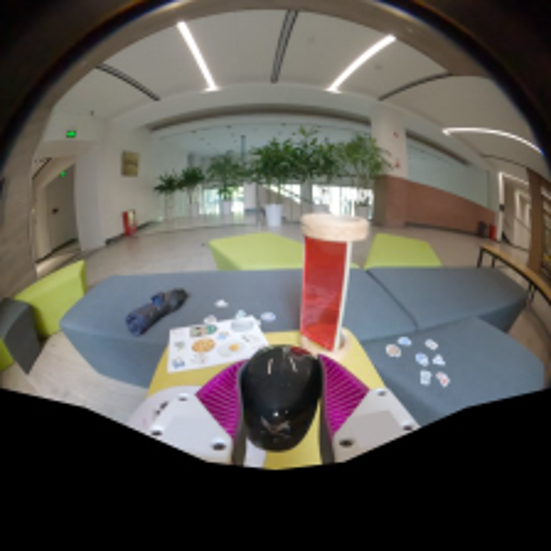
Which is further into the scene, point [266, 323] or point [426, 249]? Use a full sentence.

In terms of distance to the camera, between point [266, 323] and point [426, 249] the larger belongs to point [426, 249].

Relative to the camera, is point [404, 198] farther off than point [419, 335]? (yes/no)

yes

depth from camera for point [333, 355]
Measure in metres. Use a full sentence.

The estimated depth of point [333, 355] from the camera is 0.36 metres.

How much distance separates the camera from point [136, 227] in metres? Use a full sentence.

Point [136, 227] has a depth from the camera of 4.44 metres.

what's the real distance point [136, 227] to point [419, 335]
Measure in metres. Use a full sentence.

The distance from point [136, 227] to point [419, 335] is 5.69 metres.

Could you estimate how far point [387, 146] is from the camera in metres? Use a full sentence.

The distance from the camera to point [387, 146] is 3.55 metres.

Between point [387, 146] and point [266, 323], what's the distance in metres? Use a full sentence.

In the real scene, point [387, 146] and point [266, 323] are separated by 4.82 metres, point to point.

